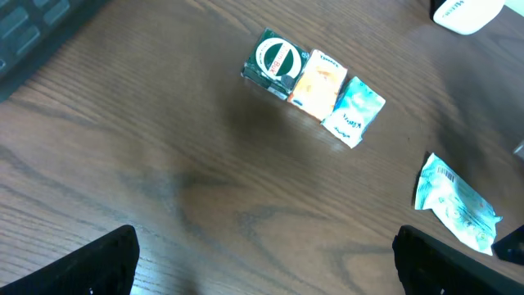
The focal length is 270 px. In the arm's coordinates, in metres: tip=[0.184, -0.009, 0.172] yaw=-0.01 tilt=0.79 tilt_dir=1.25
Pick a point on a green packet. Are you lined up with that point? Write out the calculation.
Green packet: at (275, 62)
Where the gripper would land, going straight down: (207, 231)
Error right in the image ≈ 0.062 m
Error up in the image ≈ 0.186 m
Image right, in the arm's axes = (cos(yaw), sin(yaw)) = (cos(-0.01), sin(-0.01)) = (1.000, -0.010)
Image up, in the arm's axes = (-sin(yaw), cos(yaw)) = (0.010, 1.000)
Move = error right × image right + error up × image up = 0.062 × (1.000, -0.010) + 0.186 × (0.010, 1.000) = (0.064, 0.185) m
Target = tip + move = (0.184, -0.009) + (0.064, 0.185) = (0.248, 0.176) m
Distance to move = √(0.064² + 0.185²) = 0.196 m
Lined up (within 0.02 m)? 0.196 ≥ 0.02, so no
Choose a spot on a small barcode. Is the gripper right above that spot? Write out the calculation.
Small barcode: at (443, 170)
Where the gripper would land, going straight down: (207, 231)
Error right in the image ≈ 0.320 m
Error up in the image ≈ 0.080 m
Image right, in the arm's axes = (cos(yaw), sin(yaw)) = (cos(-0.01), sin(-0.01)) = (1.000, -0.010)
Image up, in the arm's axes = (-sin(yaw), cos(yaw)) = (0.010, 1.000)
Move = error right × image right + error up × image up = 0.320 × (1.000, -0.010) + 0.080 × (0.010, 1.000) = (0.321, 0.077) m
Target = tip + move = (0.184, -0.009) + (0.321, 0.077) = (0.505, 0.068) m
Distance to move = √(0.321² + 0.077²) = 0.330 m
Lined up (within 0.02 m)? 0.330 ≥ 0.02, so no
